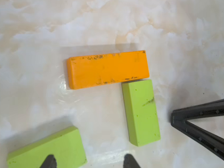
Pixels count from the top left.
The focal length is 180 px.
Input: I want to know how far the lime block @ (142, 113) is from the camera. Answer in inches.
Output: 7.1
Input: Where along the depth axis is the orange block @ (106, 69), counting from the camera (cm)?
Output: 17.3
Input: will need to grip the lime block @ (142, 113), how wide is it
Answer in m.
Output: 0.033
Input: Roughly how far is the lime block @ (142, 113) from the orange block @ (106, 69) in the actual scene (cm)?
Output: 5.6
